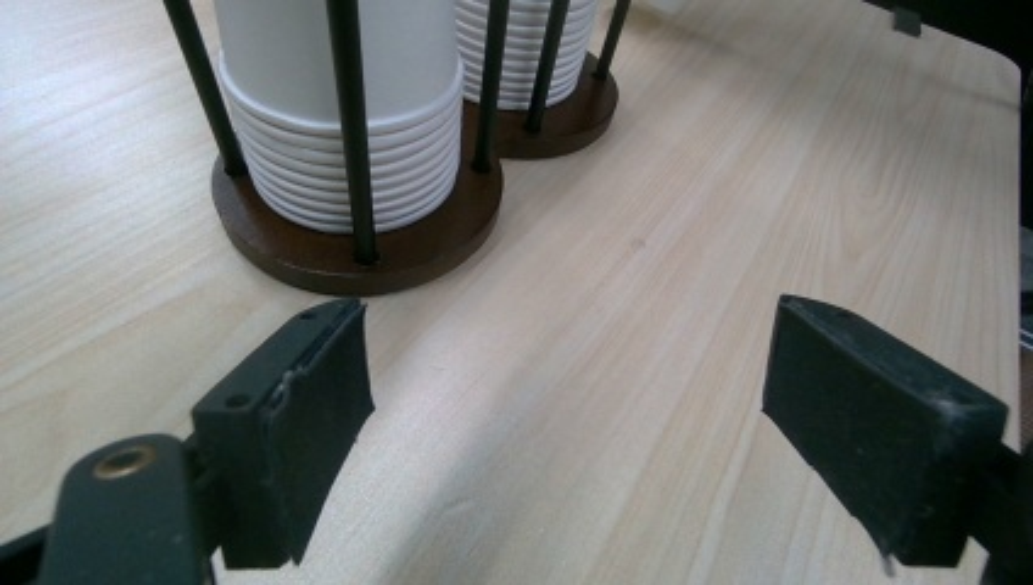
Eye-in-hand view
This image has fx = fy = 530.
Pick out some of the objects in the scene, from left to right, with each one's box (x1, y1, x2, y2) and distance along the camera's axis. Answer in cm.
- brown wooden cup holder: [163, 0, 631, 295]; 17.4 cm
- white cup stack: [214, 0, 463, 234]; 14.1 cm
- white cup stack: [453, 0, 597, 110]; 22.4 cm

